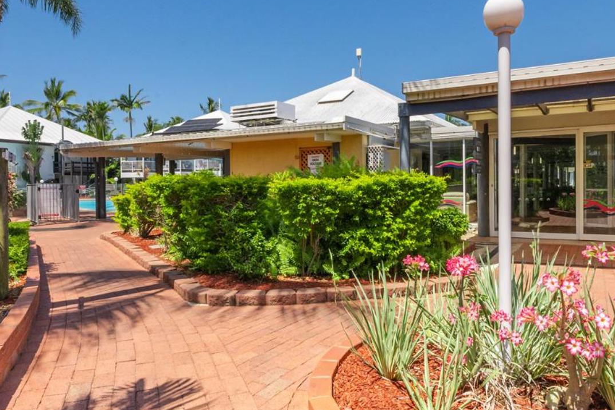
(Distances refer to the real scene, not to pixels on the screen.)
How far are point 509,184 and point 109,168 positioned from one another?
40.2m

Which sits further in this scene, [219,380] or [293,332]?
[293,332]

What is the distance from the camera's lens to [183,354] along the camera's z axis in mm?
4170

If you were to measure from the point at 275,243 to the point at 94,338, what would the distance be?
2.34 m

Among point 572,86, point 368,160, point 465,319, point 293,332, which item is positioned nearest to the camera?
point 465,319

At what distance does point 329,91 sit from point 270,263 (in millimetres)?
11797

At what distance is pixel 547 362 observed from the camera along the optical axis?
2.78 meters

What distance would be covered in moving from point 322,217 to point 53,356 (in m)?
3.00

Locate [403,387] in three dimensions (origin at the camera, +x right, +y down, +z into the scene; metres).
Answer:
(0.60, 1.13, 2.95)

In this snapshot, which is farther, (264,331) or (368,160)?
(368,160)

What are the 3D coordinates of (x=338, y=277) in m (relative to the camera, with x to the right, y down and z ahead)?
(0.41, 0.90, 5.99)

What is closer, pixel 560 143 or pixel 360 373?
pixel 360 373

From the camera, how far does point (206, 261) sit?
6537 millimetres

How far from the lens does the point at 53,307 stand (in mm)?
5813

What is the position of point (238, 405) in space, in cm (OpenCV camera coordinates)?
(-44, 130, 321)

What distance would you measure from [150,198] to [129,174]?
3856 cm

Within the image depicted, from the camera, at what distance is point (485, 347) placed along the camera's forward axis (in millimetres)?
2730

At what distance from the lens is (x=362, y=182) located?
18.7ft

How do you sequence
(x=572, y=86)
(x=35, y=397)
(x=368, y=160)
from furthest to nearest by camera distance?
(x=368, y=160) → (x=572, y=86) → (x=35, y=397)

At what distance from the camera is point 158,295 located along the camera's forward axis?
20.6 ft

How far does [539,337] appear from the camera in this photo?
9.06 feet

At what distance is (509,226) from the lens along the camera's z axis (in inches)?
112

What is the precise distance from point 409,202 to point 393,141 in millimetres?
7140
